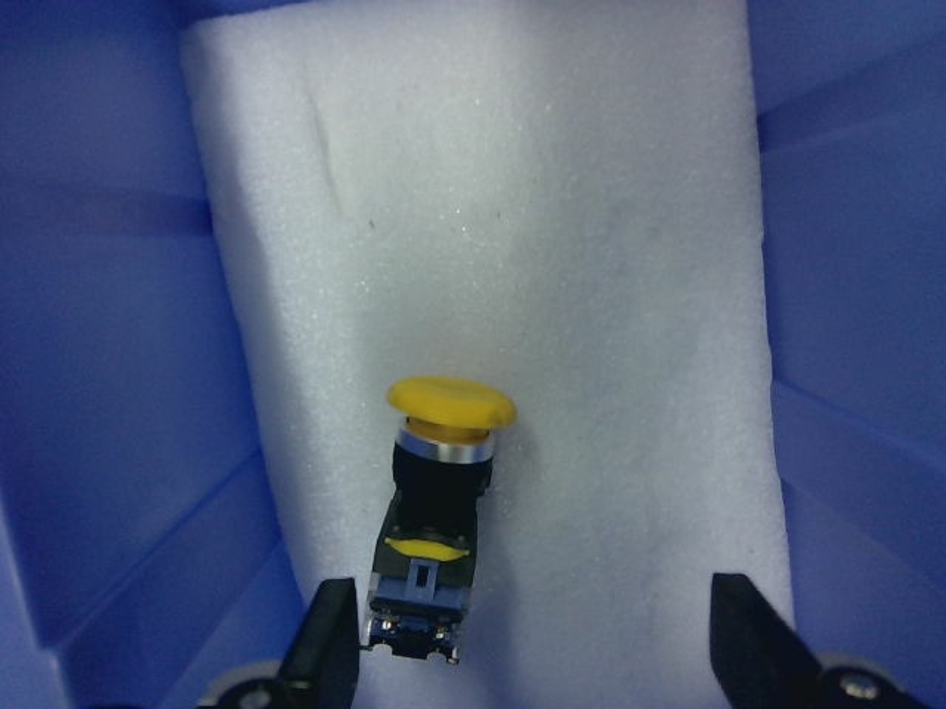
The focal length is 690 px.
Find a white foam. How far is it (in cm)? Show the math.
Location: (593, 223)
Edge pixels: (251, 375), (765, 336)
Size in the image = sqrt((765 - 251)**2 + (375 - 336)**2) = 515 px
Physical size ~ 16.6 cm
Distance from the camera = focal length * physical size / size in the image = 690 * 16.6 / 515 = 22.2 cm
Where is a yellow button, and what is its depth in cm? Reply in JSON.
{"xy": [435, 510], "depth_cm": 19.9}
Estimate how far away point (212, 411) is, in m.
0.199
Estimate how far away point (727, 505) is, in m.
0.228
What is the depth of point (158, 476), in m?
0.168
